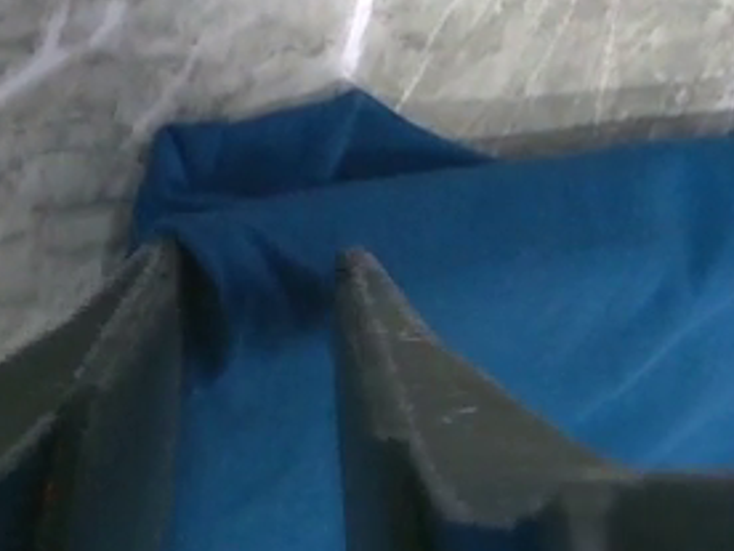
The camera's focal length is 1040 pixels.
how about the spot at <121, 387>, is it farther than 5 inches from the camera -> no
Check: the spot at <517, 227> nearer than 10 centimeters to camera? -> no
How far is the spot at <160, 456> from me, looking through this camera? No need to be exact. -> about 13 centimeters
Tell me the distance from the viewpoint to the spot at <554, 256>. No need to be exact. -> about 20 centimeters
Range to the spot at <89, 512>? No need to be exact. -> about 9 centimeters
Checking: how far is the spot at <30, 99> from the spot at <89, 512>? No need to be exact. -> about 8 centimeters
